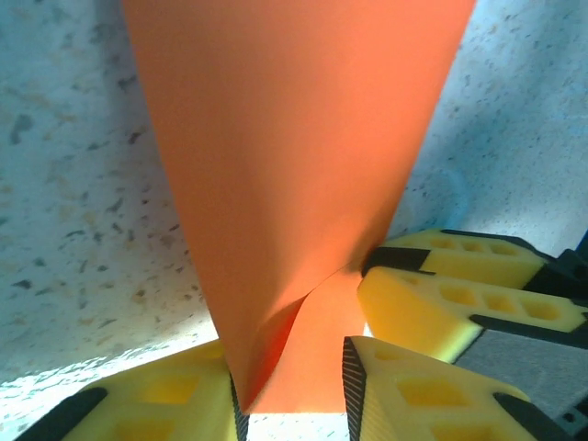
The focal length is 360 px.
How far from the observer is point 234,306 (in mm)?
86

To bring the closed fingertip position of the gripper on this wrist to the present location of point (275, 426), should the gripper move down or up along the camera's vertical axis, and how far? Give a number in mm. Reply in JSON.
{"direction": "down", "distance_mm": 57}

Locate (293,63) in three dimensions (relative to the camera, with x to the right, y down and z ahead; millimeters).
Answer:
(0, -34, 77)

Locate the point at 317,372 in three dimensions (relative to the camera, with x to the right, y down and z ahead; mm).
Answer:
(10, 65, 153)

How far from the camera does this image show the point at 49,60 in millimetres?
55

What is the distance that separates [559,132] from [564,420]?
192 millimetres

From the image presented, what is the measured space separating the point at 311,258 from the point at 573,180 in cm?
32.0

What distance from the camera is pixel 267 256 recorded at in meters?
0.093

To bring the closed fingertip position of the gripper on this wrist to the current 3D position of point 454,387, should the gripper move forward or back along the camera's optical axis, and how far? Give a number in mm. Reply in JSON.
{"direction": "back", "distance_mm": 29}

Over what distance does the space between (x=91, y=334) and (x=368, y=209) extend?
0.088m

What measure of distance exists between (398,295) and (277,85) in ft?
0.243

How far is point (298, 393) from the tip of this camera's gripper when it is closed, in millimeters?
67

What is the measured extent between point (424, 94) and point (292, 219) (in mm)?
62

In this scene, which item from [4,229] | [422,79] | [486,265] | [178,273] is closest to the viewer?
[4,229]

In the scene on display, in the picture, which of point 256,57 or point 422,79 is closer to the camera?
point 256,57

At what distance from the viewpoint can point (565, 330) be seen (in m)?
0.097

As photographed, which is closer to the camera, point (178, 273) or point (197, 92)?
point (197, 92)

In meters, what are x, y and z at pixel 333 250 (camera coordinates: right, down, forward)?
(0.013, 0.010, 0.118)

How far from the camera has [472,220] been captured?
0.199m

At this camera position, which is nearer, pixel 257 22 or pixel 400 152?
pixel 257 22

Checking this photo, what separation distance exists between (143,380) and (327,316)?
8.1cm

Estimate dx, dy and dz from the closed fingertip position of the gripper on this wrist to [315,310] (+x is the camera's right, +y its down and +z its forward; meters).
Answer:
(0.006, -0.002, 0.036)

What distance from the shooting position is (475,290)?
0.112 metres

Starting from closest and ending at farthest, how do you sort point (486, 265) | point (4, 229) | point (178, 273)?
point (4, 229)
point (178, 273)
point (486, 265)

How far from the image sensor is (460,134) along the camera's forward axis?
14.8 centimetres

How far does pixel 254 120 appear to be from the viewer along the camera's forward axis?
7.6 cm

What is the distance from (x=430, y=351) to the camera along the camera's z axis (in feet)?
0.340
